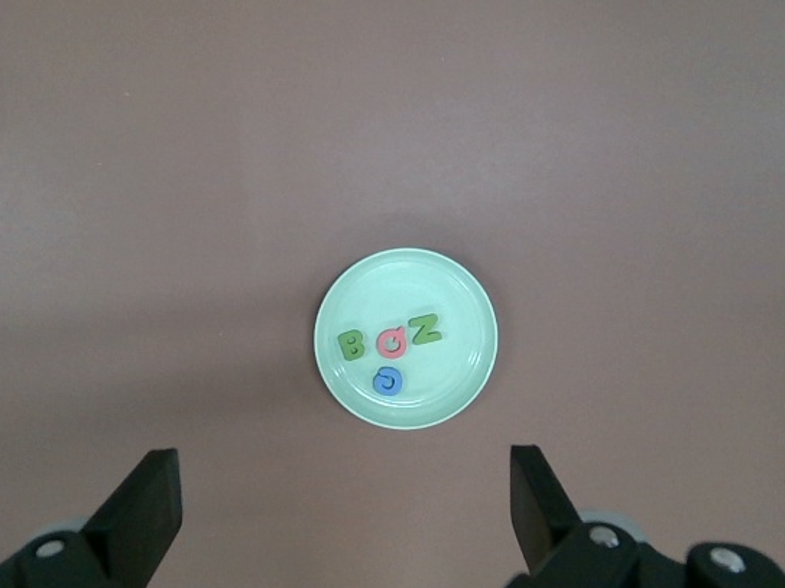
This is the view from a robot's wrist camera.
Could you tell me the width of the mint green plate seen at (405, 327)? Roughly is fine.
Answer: 20 cm.
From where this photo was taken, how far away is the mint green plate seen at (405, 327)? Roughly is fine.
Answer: 62 cm.
